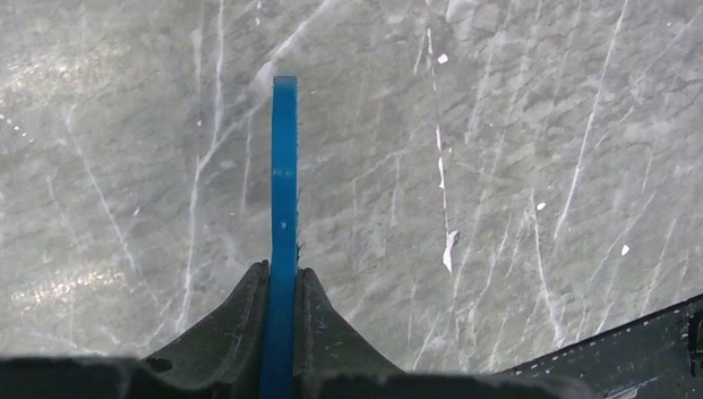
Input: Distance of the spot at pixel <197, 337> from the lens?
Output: 8.6 cm
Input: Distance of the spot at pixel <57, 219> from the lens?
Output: 25.8 cm
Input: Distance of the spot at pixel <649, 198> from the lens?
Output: 43.7 cm
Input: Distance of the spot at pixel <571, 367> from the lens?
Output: 44.2 cm
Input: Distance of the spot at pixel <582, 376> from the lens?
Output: 45.0 cm
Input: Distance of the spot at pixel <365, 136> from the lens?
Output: 32.2 cm
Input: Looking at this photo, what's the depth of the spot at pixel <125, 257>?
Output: 27.6 cm
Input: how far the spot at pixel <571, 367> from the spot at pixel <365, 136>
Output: 29.0 cm
